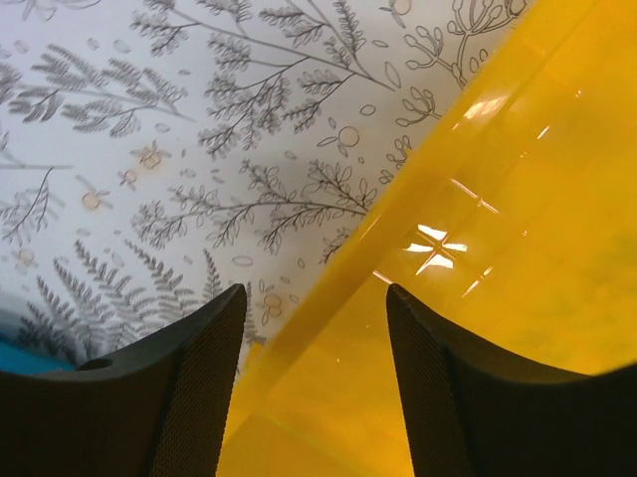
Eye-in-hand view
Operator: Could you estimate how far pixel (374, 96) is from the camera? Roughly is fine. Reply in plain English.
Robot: The distance between the lens and pixel (374, 96) is 17cm.
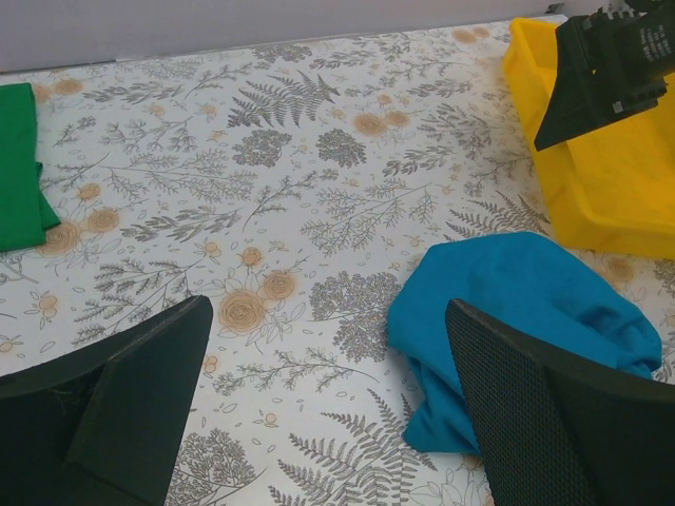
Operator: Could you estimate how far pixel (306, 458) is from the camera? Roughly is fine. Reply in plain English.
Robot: The distance between the lens and pixel (306, 458) is 30cm.
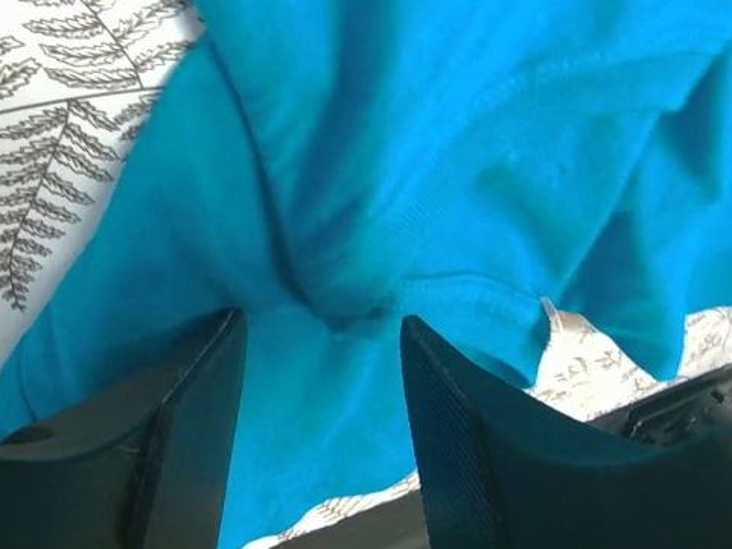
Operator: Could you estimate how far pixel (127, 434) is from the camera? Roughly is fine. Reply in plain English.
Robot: The distance between the lens and pixel (127, 434) is 7cm.
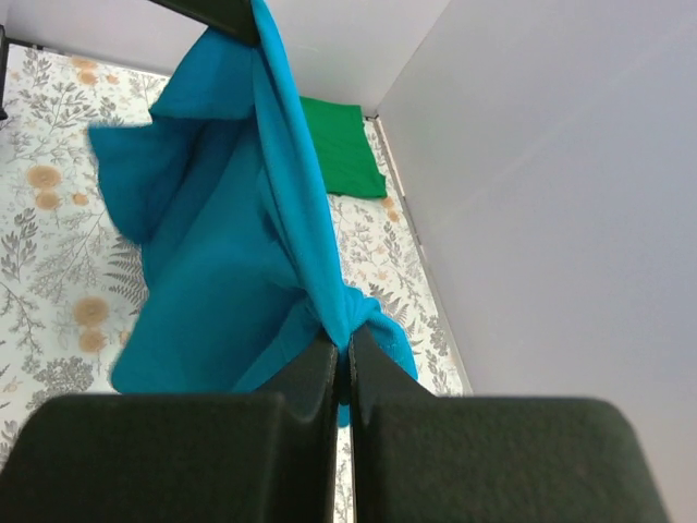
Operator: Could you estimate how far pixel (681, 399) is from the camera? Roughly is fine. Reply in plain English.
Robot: The distance between the lens and pixel (681, 399) is 53cm.
